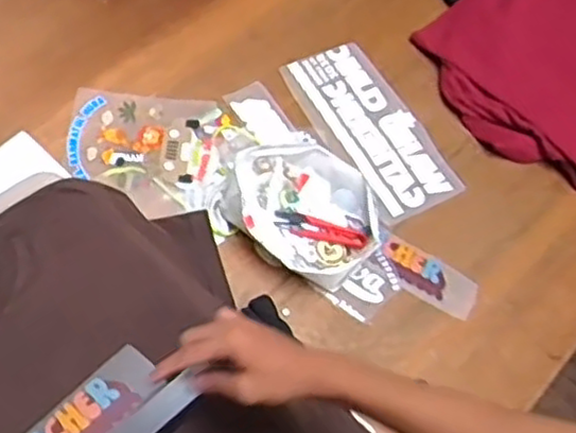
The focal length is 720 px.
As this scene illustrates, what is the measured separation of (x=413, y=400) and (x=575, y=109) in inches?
27.95

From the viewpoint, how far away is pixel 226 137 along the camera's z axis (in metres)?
0.957

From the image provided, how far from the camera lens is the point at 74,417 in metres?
0.661

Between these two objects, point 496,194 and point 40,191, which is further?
point 496,194

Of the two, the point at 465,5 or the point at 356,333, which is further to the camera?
the point at 465,5

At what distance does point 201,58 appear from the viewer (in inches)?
40.51

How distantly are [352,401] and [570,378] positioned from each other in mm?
1377

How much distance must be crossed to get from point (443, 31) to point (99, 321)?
0.701m

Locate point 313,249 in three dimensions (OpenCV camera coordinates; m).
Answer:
(0.029, 0.042, 0.912)

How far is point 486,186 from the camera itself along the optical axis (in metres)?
1.028

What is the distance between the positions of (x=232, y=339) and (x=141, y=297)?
164 mm

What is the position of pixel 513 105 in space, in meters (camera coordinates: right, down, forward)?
(0.304, -0.153, 1.068)

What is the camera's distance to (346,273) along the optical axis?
36.25 inches

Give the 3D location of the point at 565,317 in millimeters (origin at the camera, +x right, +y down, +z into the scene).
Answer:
(336, 126, 966)

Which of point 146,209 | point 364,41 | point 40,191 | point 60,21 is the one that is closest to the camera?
point 40,191

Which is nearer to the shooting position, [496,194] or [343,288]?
[343,288]

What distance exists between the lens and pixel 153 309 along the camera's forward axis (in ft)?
2.397

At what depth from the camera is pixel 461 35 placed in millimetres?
1118

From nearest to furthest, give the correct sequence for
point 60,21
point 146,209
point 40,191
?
1. point 40,191
2. point 146,209
3. point 60,21

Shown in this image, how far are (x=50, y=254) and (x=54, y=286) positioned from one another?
0.035 meters

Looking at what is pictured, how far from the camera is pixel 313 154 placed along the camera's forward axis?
0.956 m

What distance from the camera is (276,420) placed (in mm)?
726

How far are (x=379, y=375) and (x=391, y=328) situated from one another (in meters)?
0.329
